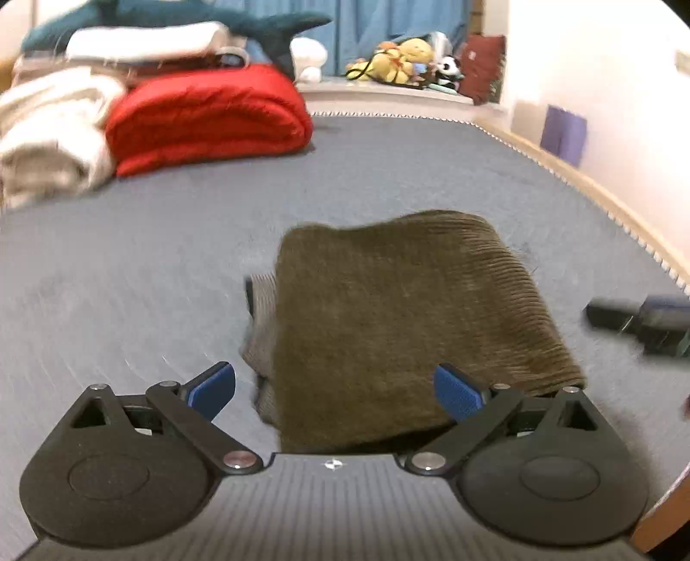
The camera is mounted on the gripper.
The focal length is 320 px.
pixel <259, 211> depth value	22.8 in
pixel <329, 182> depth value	27.2 in
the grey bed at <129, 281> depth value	16.6 in
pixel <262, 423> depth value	10.7 in
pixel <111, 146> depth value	27.1 in
